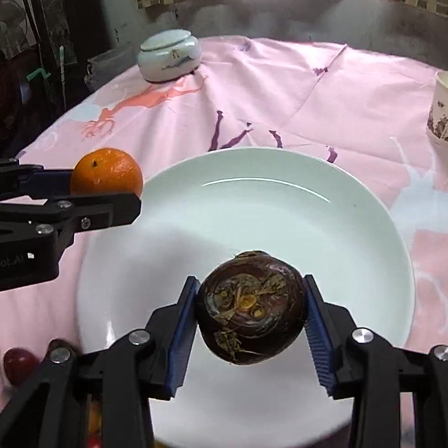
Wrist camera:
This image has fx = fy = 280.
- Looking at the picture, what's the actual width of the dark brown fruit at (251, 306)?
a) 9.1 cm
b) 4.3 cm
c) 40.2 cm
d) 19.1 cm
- b)
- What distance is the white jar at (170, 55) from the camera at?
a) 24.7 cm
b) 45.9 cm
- b)
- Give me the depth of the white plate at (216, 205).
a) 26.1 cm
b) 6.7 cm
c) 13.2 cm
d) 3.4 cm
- a)
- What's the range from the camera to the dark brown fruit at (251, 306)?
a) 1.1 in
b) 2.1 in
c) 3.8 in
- c)
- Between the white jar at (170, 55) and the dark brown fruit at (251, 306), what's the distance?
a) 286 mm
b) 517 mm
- b)
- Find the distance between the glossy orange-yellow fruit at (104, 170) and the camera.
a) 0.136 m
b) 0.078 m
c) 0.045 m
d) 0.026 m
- a)
